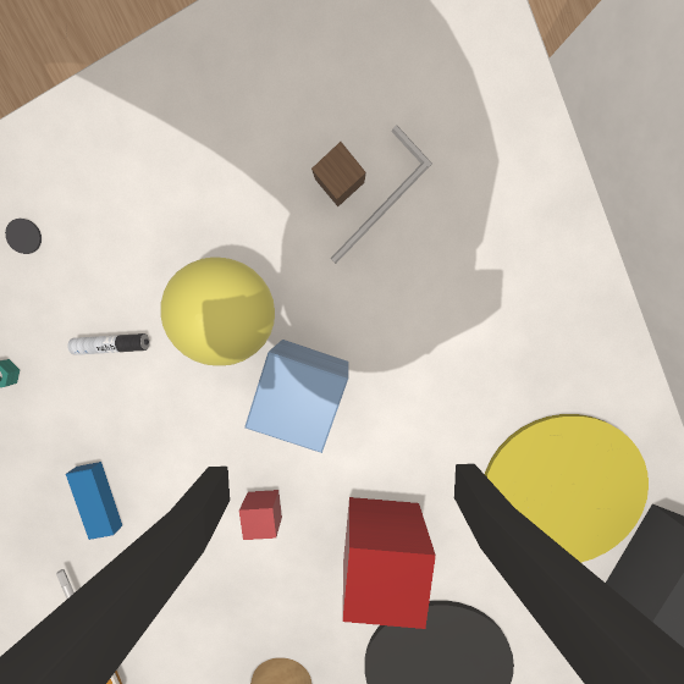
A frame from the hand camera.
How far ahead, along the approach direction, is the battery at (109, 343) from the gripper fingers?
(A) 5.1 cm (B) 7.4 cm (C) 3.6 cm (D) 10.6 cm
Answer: (D) 10.6 cm
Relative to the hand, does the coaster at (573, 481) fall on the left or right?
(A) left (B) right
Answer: (B) right
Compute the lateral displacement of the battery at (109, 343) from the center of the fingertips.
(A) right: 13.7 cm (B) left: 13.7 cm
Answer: (B) left: 13.7 cm
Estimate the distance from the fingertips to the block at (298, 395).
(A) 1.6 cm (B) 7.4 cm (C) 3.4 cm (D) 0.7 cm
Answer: (B) 7.4 cm
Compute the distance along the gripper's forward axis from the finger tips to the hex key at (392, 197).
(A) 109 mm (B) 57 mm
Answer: (A) 109 mm
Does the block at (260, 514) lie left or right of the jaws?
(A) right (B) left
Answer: (B) left
